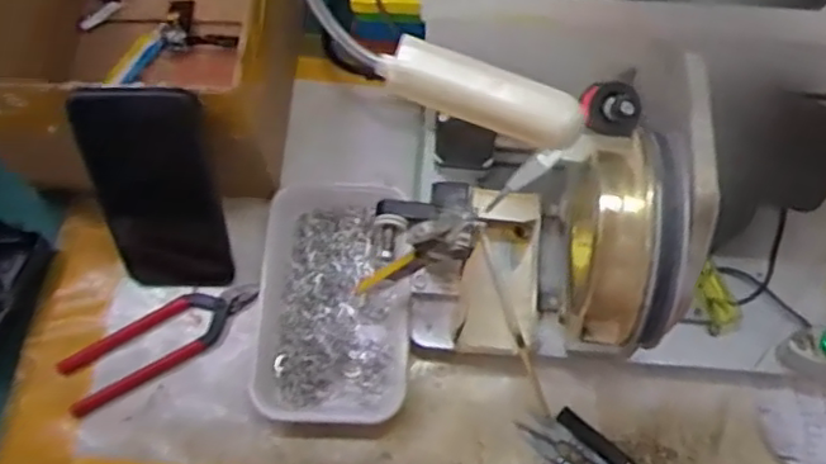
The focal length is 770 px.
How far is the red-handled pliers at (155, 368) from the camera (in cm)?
55.2
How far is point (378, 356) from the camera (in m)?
0.541
